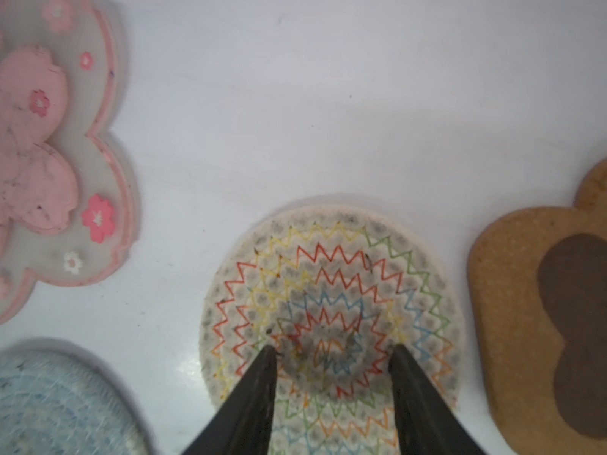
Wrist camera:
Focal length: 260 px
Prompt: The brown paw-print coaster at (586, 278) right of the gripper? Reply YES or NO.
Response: YES.

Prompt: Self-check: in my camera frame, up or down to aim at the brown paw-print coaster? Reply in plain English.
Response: Up, in its own frame.

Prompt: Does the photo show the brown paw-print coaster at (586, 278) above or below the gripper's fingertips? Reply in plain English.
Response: In the photo, the brown paw-print coaster at (586, 278) is above the gripper's fingertips.

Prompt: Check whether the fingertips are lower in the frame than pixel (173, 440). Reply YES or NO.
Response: NO.

